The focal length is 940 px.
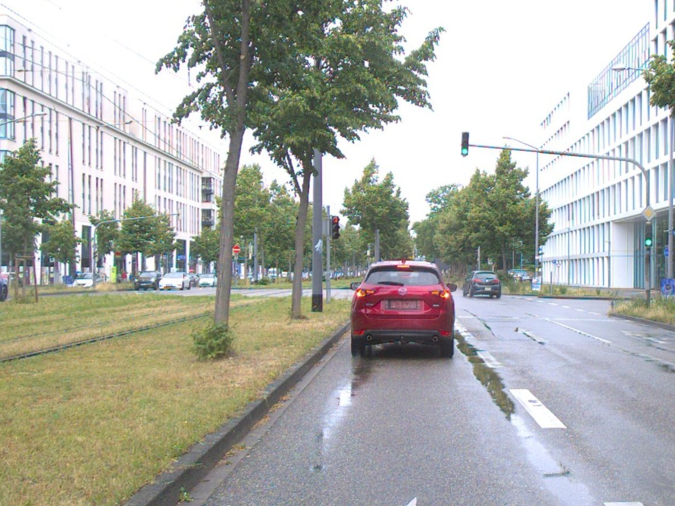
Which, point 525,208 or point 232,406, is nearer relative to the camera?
point 232,406

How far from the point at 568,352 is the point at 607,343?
2.49 metres

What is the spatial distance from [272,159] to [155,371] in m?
12.4

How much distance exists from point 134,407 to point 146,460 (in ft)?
8.27

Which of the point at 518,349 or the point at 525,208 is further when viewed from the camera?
the point at 525,208

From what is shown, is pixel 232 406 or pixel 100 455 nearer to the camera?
pixel 100 455

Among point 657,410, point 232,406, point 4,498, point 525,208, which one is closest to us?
point 4,498

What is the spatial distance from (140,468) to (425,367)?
870 cm

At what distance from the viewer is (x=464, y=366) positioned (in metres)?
15.3

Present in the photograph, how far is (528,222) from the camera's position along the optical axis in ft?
253

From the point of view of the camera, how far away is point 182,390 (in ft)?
34.4

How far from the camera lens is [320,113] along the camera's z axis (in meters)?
22.6

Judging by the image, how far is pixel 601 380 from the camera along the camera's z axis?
12970 millimetres

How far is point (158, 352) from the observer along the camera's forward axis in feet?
52.1

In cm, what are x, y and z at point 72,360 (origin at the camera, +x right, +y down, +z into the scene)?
(-409, 159, 1501)

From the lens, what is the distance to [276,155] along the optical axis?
80.0 feet

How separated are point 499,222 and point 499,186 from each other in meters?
2.91

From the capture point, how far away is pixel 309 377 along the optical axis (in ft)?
43.4

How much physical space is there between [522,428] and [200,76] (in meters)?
8.44

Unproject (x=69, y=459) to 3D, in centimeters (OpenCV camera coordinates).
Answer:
(-189, 140, 684)

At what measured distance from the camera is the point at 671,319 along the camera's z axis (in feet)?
89.7

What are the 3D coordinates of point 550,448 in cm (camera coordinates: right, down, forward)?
(183, 162, 792)

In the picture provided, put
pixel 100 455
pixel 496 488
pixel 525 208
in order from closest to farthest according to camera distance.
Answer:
pixel 496 488, pixel 100 455, pixel 525 208
